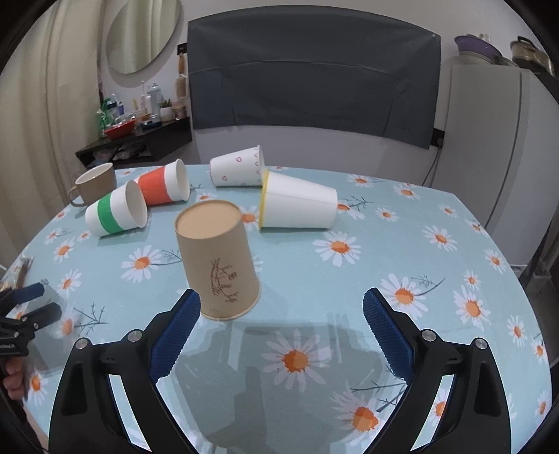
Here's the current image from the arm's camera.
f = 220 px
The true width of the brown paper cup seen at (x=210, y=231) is 2 in.
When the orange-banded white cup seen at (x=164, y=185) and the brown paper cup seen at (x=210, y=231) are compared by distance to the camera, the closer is the brown paper cup.
